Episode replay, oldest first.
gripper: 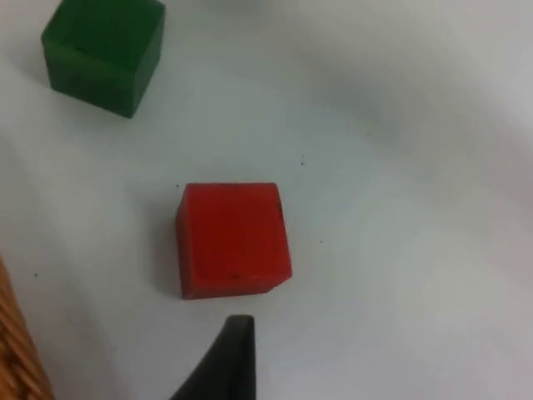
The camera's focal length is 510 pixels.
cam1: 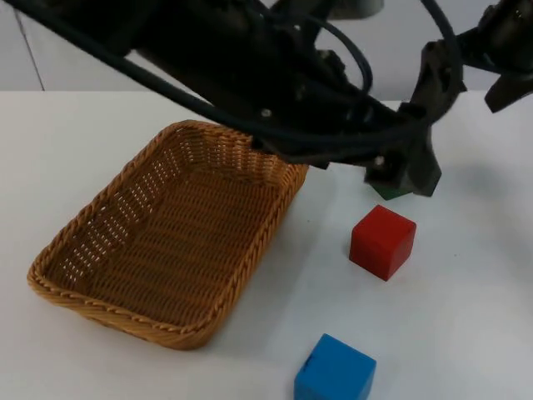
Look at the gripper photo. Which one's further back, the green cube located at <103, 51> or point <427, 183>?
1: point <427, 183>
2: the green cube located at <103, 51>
1
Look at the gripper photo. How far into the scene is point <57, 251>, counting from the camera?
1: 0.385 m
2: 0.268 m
2
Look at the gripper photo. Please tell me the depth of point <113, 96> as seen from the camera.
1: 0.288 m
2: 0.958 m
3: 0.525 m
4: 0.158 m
1
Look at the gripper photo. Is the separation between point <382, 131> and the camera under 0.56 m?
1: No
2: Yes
2
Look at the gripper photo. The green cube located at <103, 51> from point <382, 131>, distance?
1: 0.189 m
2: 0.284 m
1
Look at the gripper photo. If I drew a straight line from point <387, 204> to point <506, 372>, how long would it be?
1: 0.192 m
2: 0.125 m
2
